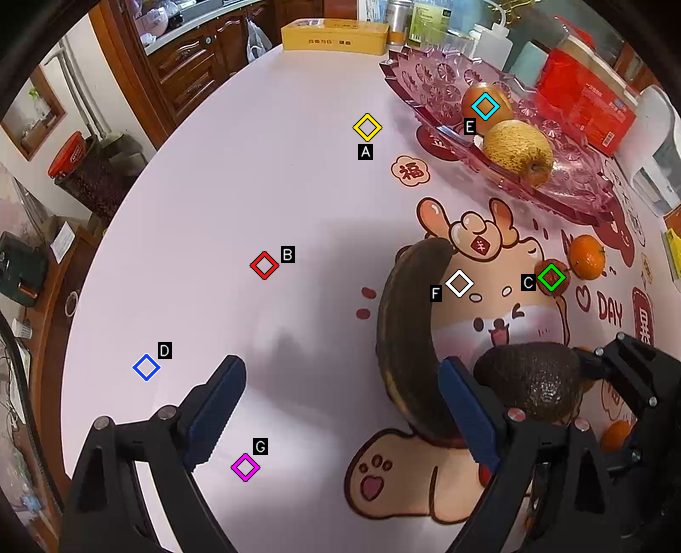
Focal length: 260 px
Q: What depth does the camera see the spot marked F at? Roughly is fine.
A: Approximately 18 cm
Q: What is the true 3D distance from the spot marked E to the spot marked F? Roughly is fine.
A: Approximately 19 cm
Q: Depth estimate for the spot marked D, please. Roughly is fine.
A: Approximately 15 cm
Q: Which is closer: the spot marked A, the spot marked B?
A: The spot marked B
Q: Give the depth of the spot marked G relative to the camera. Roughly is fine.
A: Approximately 13 cm
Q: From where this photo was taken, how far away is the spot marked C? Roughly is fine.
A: Approximately 16 cm
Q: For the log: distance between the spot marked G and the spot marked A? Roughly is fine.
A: Approximately 31 cm
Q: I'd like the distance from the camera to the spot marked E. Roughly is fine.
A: Approximately 19 cm
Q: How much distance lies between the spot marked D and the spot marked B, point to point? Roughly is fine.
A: Approximately 12 cm
